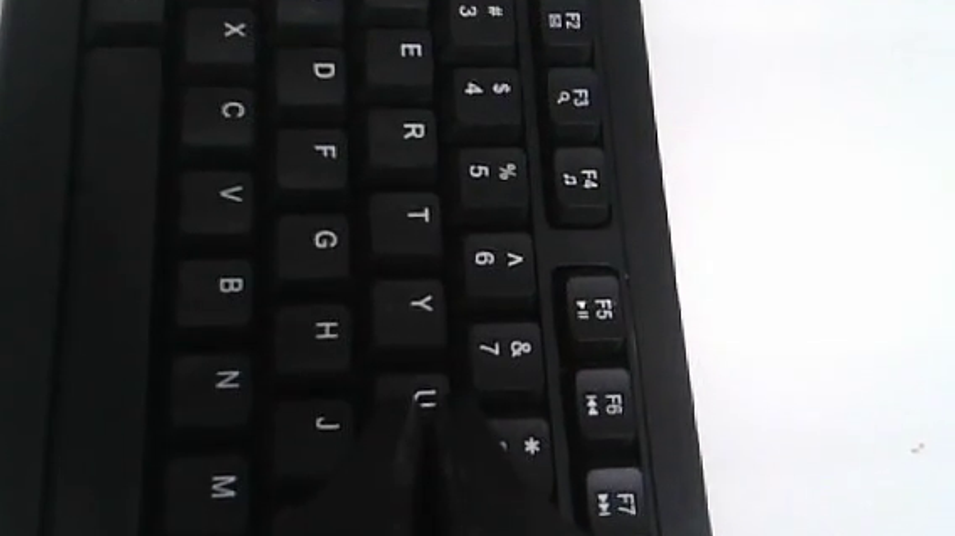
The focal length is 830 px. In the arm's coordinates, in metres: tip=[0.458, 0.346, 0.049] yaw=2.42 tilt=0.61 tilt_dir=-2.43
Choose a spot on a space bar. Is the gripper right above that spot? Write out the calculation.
Space bar: pixel (101, 402)
Going straight down, the gripper lands at: (401, 493)
Offset right in the image ≈ -0.056 m
Offset up in the image ≈ 0.016 m
Image right, in the arm's axes = (cos(yaw), sin(yaw)) = (cos(2.42), sin(2.42)) = (-0.751, 0.661)
Image up, in the arm's axes = (-sin(yaw), cos(yaw)) = (-0.661, -0.751)
Move = offset right × image right + offset up × image up = -0.056 × (-0.751, 0.661) + 0.016 × (-0.661, -0.751) = (0.031, -0.049) m
New position = tip + move = (0.458, 0.346) + (0.031, -0.049) = (0.489, 0.297) m
Distance to move = √(0.031² + (-0.049)²) = 0.058 m
Lined up (within 0.02 m)? 0.058 ≥ 0.02, so no
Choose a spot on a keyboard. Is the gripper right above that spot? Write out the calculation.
Keyboard: pixel (321, 162)
Going straight down, the gripper lands at: (401, 493)
Offset right in the image ≈ -0.018 m
Offset up in the image ≈ 0.067 m
Image right, in the arm's axes = (cos(yaw), sin(yaw)) = (cos(2.42), sin(2.42)) = (-0.751, 0.661)
Image up, in the arm's axes = (-sin(yaw), cos(yaw)) = (-0.661, -0.751)
Move = offset right × image right + offset up × image up = -0.018 × (-0.751, 0.661) + 0.067 × (-0.661, -0.751) = (-0.031, -0.062) m
New position = tip + move = (0.458, 0.346) + (-0.031, -0.062) = (0.427, 0.284) m
Distance to move = √((-0.031)² + (-0.062)²) = 0.069 m
Lined up (within 0.02 m)? 0.069 ≥ 0.02, so no
